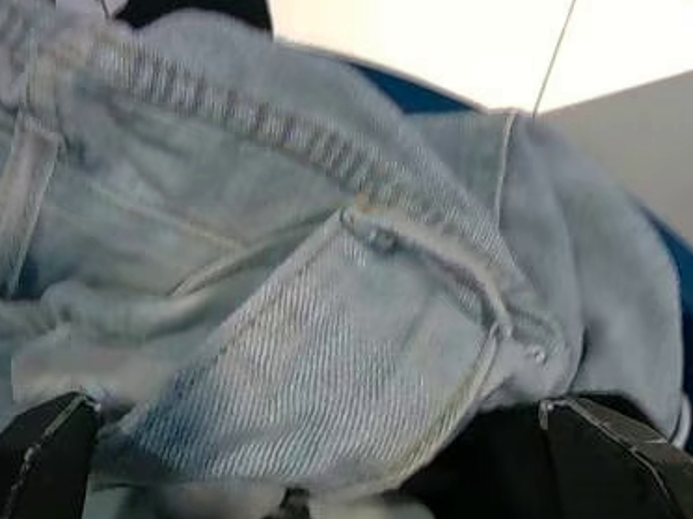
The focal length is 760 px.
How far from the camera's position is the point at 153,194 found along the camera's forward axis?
0.155 meters

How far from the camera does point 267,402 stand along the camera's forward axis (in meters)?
0.111

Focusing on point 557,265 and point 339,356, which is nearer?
point 339,356

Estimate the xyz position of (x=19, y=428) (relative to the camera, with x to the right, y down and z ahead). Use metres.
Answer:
(-0.042, 0.021, 0.091)

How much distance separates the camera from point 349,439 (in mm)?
117

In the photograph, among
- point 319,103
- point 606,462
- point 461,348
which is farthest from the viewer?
point 319,103

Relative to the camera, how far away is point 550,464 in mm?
116

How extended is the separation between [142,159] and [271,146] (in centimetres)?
2.7

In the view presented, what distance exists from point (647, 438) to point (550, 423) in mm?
22

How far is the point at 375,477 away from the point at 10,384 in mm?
65

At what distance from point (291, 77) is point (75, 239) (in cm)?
5.5

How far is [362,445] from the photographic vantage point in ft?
0.368

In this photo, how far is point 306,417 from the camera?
11.2cm

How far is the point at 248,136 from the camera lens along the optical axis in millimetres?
152

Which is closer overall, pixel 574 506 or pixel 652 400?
pixel 574 506

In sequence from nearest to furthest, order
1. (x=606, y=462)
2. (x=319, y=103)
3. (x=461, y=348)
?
(x=606, y=462), (x=461, y=348), (x=319, y=103)

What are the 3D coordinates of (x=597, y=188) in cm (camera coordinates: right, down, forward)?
(5.5, -1.5, 17.7)

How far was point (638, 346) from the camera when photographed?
0.509 ft

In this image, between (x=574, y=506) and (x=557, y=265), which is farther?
(x=557, y=265)

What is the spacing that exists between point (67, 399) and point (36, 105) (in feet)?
0.245

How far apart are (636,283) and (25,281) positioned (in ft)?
0.423

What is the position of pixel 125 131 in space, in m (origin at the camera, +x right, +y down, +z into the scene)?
(-0.046, -0.026, 0.155)

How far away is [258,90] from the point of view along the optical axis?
0.498 ft
